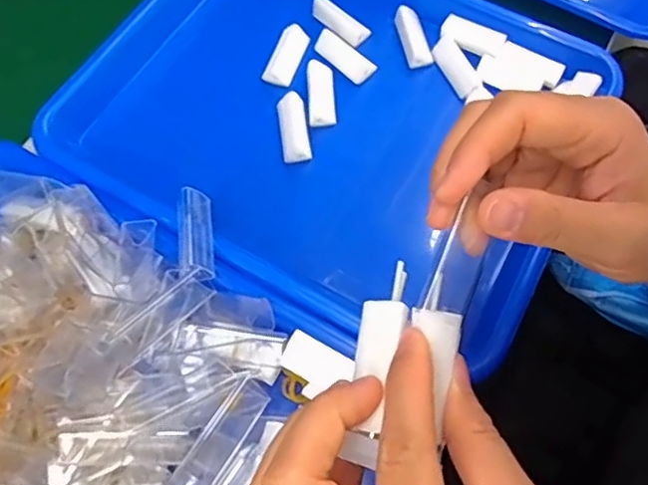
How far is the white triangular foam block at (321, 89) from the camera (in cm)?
40.8
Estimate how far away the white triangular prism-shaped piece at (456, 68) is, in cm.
41.3
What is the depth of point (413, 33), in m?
0.42
